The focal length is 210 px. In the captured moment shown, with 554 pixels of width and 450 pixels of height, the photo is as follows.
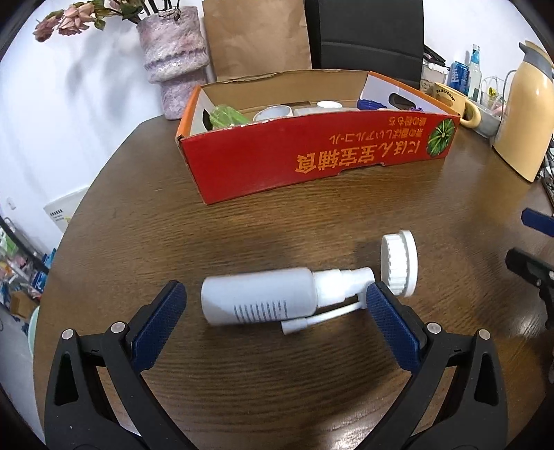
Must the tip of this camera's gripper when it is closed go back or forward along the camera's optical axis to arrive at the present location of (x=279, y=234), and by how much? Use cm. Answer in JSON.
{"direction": "forward", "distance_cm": 2.9}

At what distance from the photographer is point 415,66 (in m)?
0.30

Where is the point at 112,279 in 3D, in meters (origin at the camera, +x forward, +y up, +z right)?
(0.138, -0.052, -0.140)

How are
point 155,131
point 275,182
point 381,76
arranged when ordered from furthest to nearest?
1. point 155,131
2. point 381,76
3. point 275,182

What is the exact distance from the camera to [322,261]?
0.462 ft

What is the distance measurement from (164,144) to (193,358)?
0.31 meters

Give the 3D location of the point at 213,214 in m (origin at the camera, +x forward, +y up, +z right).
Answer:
(0.179, 0.005, -0.054)

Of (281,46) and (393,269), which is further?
(281,46)

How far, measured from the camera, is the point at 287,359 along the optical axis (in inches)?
3.94

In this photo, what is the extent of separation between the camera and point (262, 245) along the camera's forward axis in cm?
15.4

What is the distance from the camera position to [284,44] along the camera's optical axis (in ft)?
1.02

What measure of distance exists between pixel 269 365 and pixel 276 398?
0.02 meters

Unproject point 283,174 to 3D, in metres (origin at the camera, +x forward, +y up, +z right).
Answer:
(0.181, 0.039, 0.007)

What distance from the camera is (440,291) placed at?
4.40 inches

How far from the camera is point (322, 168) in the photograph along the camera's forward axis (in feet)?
0.61

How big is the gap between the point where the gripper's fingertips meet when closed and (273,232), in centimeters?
4.0

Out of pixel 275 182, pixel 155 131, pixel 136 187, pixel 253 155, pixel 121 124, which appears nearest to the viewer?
pixel 253 155

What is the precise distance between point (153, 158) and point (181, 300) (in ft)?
0.82

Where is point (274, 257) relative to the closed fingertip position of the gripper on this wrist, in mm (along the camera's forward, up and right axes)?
(16, 9, 0)

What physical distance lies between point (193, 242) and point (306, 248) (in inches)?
3.46

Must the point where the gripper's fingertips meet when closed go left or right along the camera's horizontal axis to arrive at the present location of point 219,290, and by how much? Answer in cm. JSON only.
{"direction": "left", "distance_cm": 2.8}

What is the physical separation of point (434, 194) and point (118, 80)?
2.174 feet

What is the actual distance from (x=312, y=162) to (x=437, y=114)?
0.525 ft

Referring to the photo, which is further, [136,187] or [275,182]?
[136,187]

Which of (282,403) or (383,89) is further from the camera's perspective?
(383,89)

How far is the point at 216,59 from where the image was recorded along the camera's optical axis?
333mm

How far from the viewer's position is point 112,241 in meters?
0.17
